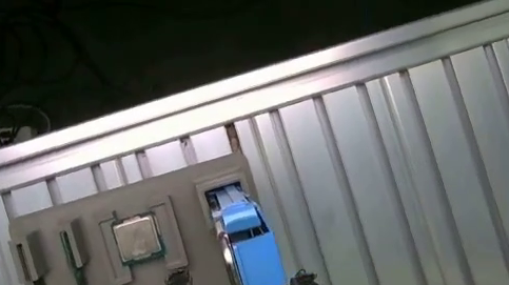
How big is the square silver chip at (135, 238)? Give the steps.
Real span ≈ 3.4 cm
Opposite edges: (116, 244), (157, 233)
Span in the image = sqrt((157 - 116)^2 + (244 - 233)^2) = 42 px
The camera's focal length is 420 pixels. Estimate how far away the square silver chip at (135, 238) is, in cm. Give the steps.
Depth = focal length * real span / span in the image = 420 * 3.4 / 42 = 34.0 cm
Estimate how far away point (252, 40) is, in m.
1.181
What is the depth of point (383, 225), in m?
0.357
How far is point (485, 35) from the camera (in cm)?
36.3
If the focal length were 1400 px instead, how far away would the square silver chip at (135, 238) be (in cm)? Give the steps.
Depth = focal length * real span / span in the image = 1400 * 3.4 / 42 = 113.3 cm
